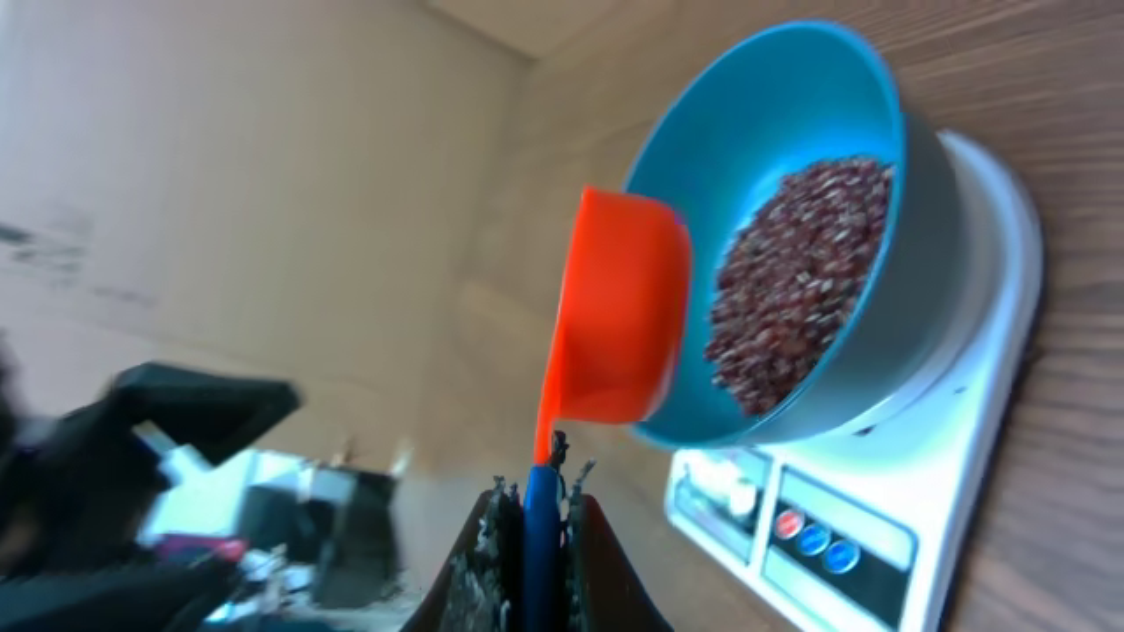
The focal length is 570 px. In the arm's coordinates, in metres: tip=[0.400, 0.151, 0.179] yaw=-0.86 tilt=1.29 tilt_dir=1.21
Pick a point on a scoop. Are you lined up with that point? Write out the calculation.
Scoop: pixel (626, 280)
Spot straight below the gripper: (1086, 601)
Gap right in the image ≈ 0.003 m
Gap up in the image ≈ 0.054 m
Image right, in the arm's axes = (cos(yaw), sin(yaw)) = (cos(-0.86), sin(-0.86)) = (0.652, -0.758)
Image up, in the arm's axes = (-sin(yaw), cos(yaw)) = (0.758, 0.652)
Move = gap right * image right + gap up * image up = 0.003 * (0.652, -0.758) + 0.054 * (0.758, 0.652) = (0.043, 0.033) m
Goal = tip + move = (0.400, 0.151) + (0.043, 0.033) = (0.443, 0.184) m
Distance to move = sqrt(0.043^2 + 0.033^2) = 0.054 m
Lined up (within 0.02 m)? 0.054 >= 0.02, so no
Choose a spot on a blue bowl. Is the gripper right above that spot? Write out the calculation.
Blue bowl: pixel (791, 104)
Spot straight below the gripper: (1086, 601)
Gap right in the image ≈ -0.002 m
Gap up in the image ≈ 0.194 m
Image right, in the arm's axes = (cos(yaw), sin(yaw)) = (cos(-0.86), sin(-0.86)) = (0.652, -0.758)
Image up, in the arm's axes = (-sin(yaw), cos(yaw)) = (0.758, 0.652)
Move = gap right * image right + gap up * image up = -0.002 * (0.652, -0.758) + 0.194 * (0.758, 0.652) = (0.146, 0.128) m
Goal = tip + move = (0.400, 0.151) + (0.146, 0.128) = (0.546, 0.279) m
Distance to move = sqrt(0.146^2 + 0.128^2) = 0.194 m
Lined up (within 0.02 m)? 0.194 >= 0.02, so no
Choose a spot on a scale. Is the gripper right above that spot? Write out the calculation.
Scale: pixel (829, 515)
Spot straight below the gripper: (1086, 601)
Gap right in the image ≈ -0.067 m
Gap up in the image ≈ 0.037 m
Image right, in the arm's axes = (cos(yaw), sin(yaw)) = (cos(-0.86), sin(-0.86)) = (0.652, -0.758)
Image up, in the arm's axes = (-sin(yaw), cos(yaw)) = (0.758, 0.652)
Move = gap right * image right + gap up * image up = -0.067 * (0.652, -0.758) + 0.037 * (0.758, 0.652) = (-0.016, 0.075) m
Goal = tip + move = (0.400, 0.151) + (-0.016, 0.075) = (0.384, 0.226) m
Distance to move = sqrt((-0.016)^2 + 0.075^2) = 0.077 m
Lined up (within 0.02 m)? 0.077 >= 0.02, so no
